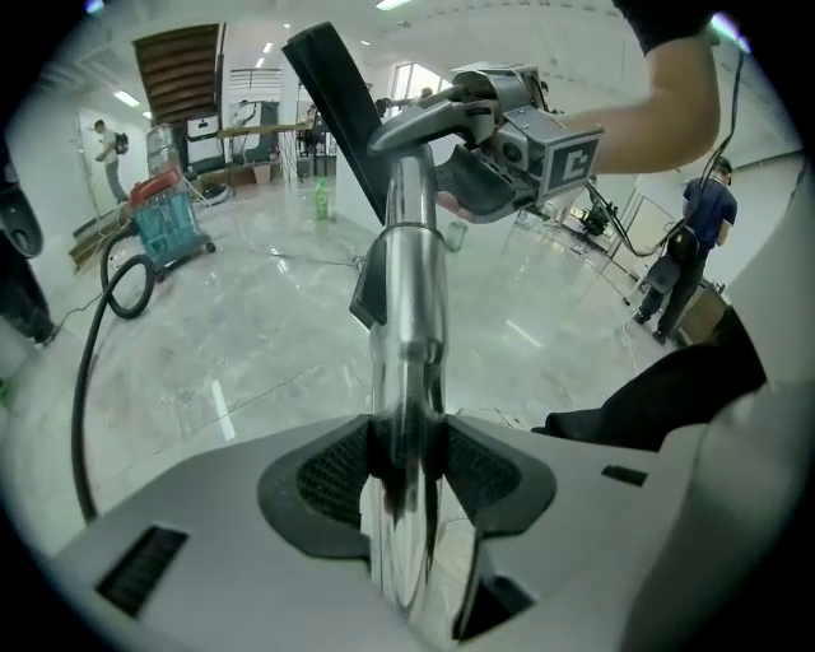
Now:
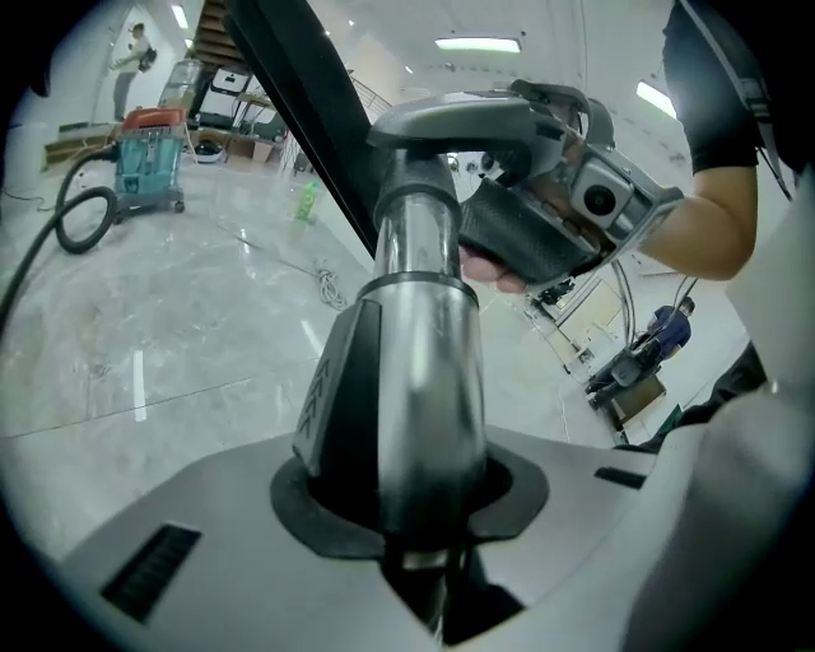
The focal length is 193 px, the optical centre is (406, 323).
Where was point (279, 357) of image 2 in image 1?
[339, 342]
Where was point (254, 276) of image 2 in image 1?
[297, 282]
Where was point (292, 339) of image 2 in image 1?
[346, 324]
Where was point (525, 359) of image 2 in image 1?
[581, 298]
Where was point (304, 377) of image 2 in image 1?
[365, 353]
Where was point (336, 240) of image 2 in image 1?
[361, 227]
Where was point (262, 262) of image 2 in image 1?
[301, 268]
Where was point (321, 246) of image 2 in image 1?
[349, 237]
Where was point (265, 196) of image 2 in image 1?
[283, 211]
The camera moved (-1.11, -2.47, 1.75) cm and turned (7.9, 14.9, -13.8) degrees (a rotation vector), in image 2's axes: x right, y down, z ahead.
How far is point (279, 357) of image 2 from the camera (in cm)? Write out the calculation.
Same point in image 1: (339, 342)
Lens distortion: too large to triangulate
Depth ≈ 37.9 cm
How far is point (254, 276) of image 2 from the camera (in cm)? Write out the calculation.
Same point in image 1: (297, 282)
Lens distortion: too large to triangulate
Depth ≈ 49.2 cm
